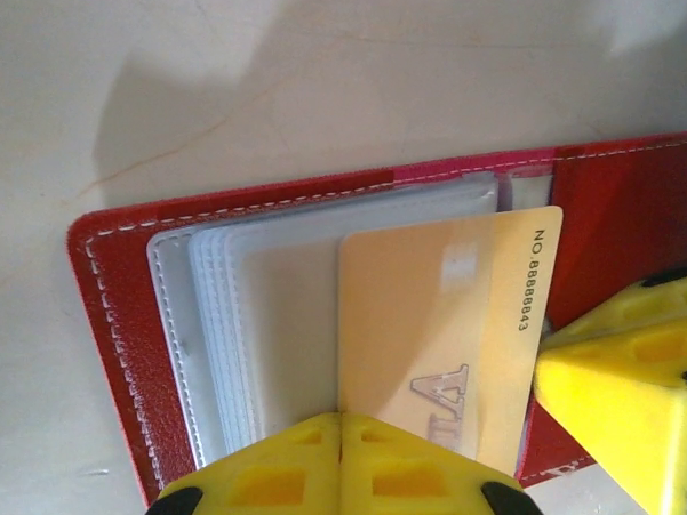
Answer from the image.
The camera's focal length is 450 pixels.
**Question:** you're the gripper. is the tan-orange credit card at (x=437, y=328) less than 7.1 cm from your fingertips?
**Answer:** yes

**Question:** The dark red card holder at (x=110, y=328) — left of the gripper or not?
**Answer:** yes

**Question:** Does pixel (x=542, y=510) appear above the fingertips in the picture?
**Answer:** no

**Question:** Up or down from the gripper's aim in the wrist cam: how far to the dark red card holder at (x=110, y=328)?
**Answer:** up: 3.0 cm

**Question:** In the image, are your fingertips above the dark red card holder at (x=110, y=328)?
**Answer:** no

